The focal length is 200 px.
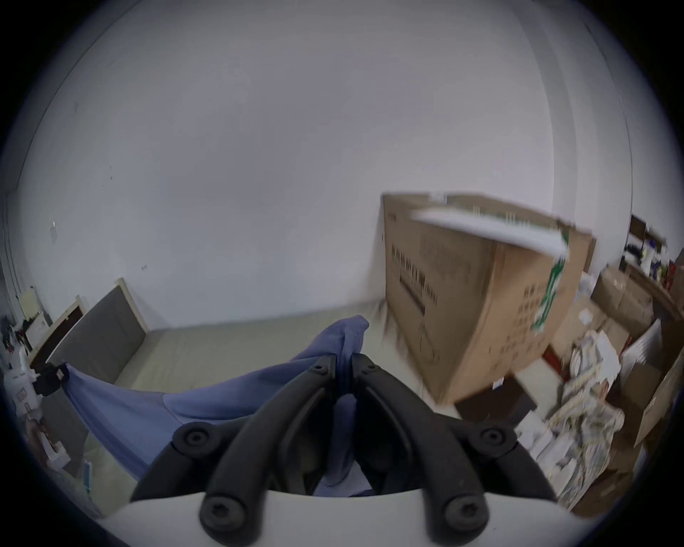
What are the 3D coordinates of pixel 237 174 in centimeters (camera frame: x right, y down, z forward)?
(-40.7, -38.6, 65.8)

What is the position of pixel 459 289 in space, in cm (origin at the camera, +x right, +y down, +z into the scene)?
(24.2, 3.2, 37.0)

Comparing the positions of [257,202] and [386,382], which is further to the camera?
[257,202]

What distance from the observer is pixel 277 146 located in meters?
0.643

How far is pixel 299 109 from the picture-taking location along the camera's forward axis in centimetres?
59.1

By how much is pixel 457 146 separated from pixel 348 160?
0.550 metres

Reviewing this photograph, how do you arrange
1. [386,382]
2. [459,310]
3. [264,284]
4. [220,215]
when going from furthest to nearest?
[264,284], [220,215], [459,310], [386,382]

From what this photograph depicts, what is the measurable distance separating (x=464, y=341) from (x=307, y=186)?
2.378ft

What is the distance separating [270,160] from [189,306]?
0.811 m

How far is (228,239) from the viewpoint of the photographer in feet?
2.482

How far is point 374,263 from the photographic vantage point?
925 millimetres

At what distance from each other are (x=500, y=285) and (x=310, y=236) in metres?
0.693

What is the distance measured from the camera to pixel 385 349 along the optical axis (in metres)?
0.715

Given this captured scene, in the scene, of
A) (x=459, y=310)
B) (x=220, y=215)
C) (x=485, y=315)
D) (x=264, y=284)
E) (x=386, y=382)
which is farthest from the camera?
(x=264, y=284)

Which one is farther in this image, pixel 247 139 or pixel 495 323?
pixel 247 139

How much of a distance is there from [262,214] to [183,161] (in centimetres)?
43.3

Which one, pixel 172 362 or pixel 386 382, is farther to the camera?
pixel 172 362

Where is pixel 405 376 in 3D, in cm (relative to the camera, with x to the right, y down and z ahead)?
(20.9, 33.8, 59.1)

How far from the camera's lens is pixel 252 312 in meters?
0.914

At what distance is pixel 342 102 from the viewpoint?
603mm

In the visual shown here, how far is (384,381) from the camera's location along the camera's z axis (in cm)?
7.8

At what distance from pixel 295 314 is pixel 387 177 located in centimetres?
75.0

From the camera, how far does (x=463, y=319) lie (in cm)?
36.5
